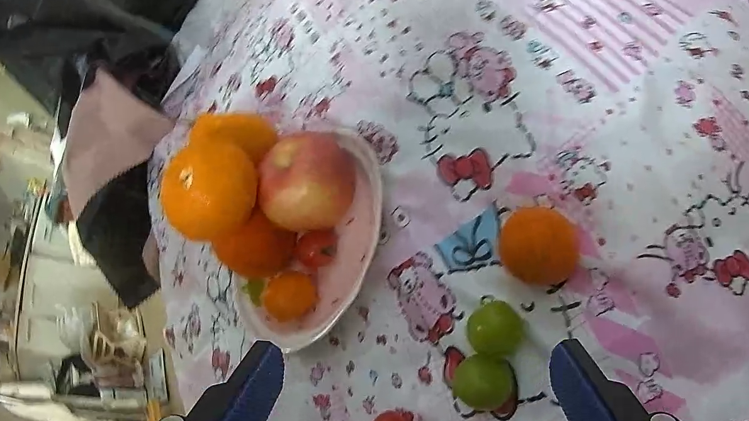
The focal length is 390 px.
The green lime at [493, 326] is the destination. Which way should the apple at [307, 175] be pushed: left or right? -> Right
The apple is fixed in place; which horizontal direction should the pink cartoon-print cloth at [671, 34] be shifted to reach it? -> Left
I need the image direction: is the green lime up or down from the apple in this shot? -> Down
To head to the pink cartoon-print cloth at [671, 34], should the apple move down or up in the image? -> Up
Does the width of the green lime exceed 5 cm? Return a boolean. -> False
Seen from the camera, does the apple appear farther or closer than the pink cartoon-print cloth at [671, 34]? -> Farther
